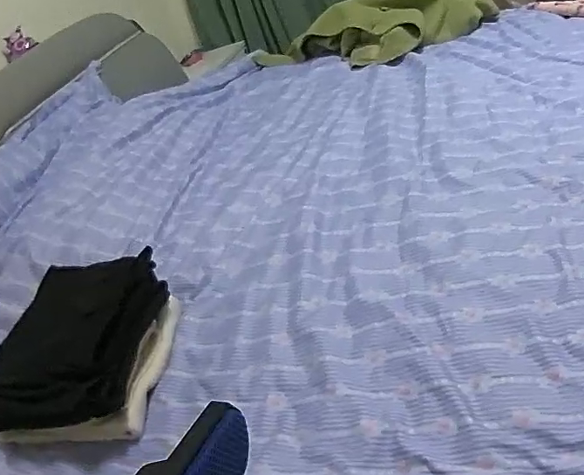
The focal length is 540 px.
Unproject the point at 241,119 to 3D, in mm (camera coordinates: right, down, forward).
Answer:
(-147, -316, 1442)

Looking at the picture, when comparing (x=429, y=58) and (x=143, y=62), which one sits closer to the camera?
(x=429, y=58)

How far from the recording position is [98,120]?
1.45 meters

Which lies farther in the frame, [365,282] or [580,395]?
[365,282]

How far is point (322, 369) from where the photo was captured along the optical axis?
65.9 cm

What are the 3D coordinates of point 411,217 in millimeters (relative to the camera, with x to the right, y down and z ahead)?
(184, -30, 815)

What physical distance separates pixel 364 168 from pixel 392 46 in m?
0.63

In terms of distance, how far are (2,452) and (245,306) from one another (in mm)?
495

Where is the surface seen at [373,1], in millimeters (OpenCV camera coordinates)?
(222, -741, 1570)

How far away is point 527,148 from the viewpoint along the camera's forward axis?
0.86 metres

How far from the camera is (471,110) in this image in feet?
3.34

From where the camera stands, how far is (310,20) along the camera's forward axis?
2.60 meters

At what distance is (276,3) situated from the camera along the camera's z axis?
2.54m

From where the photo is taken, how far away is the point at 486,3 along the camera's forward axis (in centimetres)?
146.1

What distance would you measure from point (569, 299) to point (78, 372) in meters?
0.64

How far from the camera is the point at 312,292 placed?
775mm

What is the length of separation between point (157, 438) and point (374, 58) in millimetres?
1185

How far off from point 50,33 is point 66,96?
622mm

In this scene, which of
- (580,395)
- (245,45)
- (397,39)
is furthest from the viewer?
(245,45)

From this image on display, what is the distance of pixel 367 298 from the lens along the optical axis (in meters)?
0.72

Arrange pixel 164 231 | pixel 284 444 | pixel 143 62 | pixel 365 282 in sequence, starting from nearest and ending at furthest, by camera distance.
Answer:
pixel 284 444
pixel 365 282
pixel 164 231
pixel 143 62

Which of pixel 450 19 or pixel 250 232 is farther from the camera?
pixel 450 19

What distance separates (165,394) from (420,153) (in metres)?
0.60
